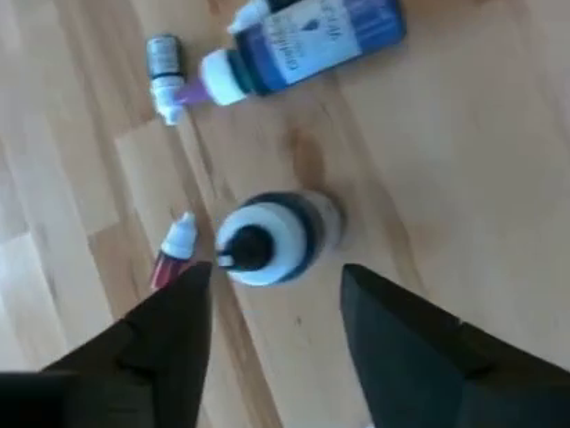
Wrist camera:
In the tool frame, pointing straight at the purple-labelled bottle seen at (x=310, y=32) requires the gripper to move up.
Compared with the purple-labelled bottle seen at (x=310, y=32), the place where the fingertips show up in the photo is lower.
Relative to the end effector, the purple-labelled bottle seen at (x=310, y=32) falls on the right.
